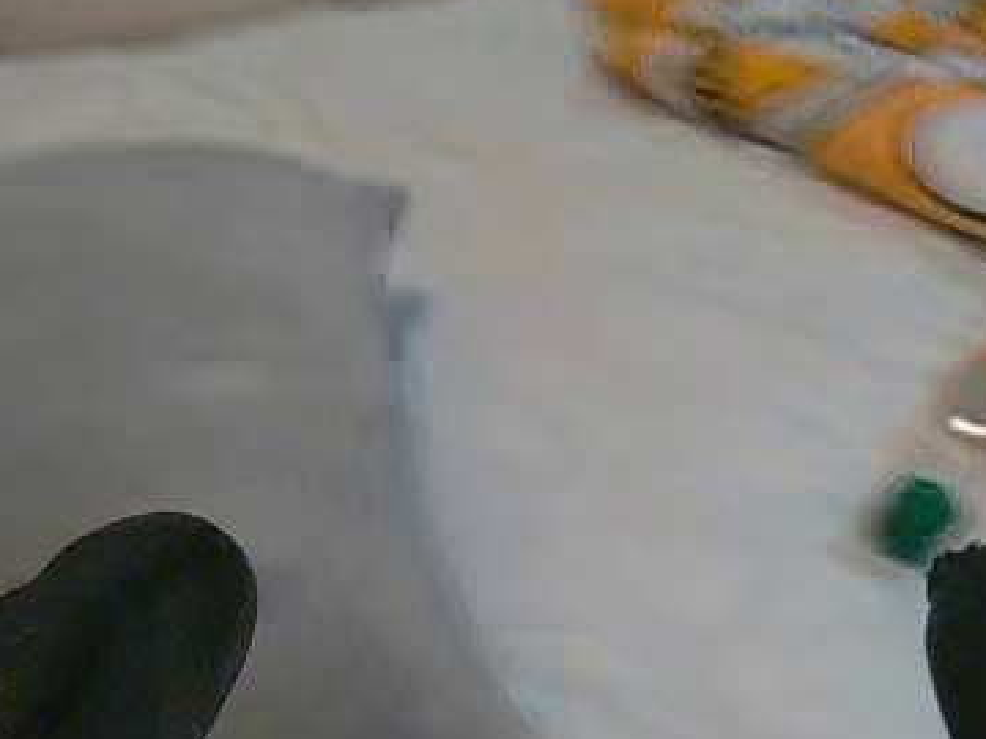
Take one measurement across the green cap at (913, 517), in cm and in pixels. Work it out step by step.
Real size: about 3.3 cm
Edge pixels: (886, 552), (941, 484)
Apparent size = sqrt((941 - 886)^2 + (552 - 484)^2) = 87 px
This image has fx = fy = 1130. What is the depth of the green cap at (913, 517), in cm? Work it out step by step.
Depth = focal length * real size / apparent size = 1130 * 3.3 / 87 = 42.9 cm
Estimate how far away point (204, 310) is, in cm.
38.8
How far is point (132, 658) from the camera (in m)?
0.08
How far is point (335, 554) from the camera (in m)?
0.31
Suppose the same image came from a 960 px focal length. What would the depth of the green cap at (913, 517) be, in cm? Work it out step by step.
Depth = focal length * real size / apparent size = 960 * 3.3 / 87 = 36.4 cm
